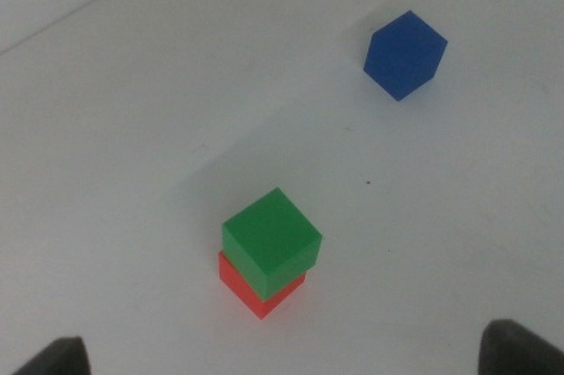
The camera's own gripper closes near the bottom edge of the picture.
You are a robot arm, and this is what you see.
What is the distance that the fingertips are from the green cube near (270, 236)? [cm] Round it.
30

